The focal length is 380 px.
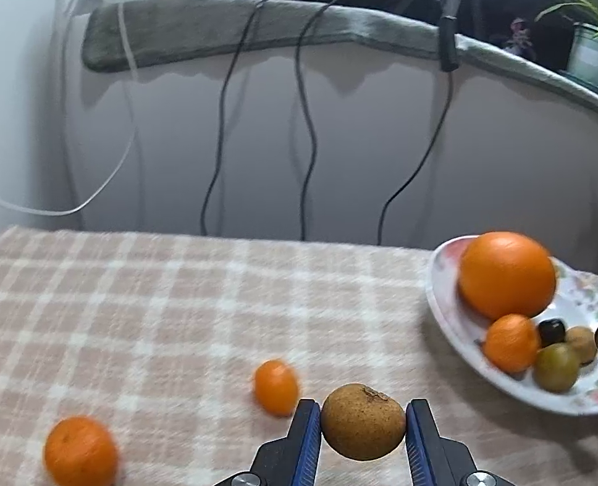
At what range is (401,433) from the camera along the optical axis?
0.330ft

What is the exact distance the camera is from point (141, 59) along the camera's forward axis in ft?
1.22

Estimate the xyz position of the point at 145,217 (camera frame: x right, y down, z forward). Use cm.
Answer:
(-21.5, -4.2, 50.1)

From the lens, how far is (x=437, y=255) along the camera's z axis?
0.26 m

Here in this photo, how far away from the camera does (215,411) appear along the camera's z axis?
18.2 cm

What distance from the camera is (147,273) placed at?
265 millimetres

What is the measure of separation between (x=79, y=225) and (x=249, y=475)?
21.11 inches

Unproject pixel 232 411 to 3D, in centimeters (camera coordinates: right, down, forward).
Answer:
(-3.7, 8.6, 18.3)

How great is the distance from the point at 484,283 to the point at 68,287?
0.30 meters

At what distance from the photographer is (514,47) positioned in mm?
915

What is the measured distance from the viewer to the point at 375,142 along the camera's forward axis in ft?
1.48

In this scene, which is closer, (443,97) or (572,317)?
(572,317)

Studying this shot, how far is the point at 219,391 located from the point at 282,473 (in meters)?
0.12

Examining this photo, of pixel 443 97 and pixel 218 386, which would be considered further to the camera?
pixel 443 97

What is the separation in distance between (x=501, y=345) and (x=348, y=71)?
1.099ft

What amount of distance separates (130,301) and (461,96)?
0.41m

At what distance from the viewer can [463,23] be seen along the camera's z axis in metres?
0.42

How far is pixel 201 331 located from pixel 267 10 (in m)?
0.33

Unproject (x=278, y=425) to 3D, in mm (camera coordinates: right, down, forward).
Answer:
(-13, 93, 179)

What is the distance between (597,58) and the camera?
0.41 meters

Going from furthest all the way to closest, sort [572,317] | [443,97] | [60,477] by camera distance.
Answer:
[443,97] → [572,317] → [60,477]

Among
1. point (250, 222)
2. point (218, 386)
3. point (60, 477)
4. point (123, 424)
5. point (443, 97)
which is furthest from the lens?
point (250, 222)

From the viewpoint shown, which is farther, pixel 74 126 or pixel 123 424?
pixel 74 126
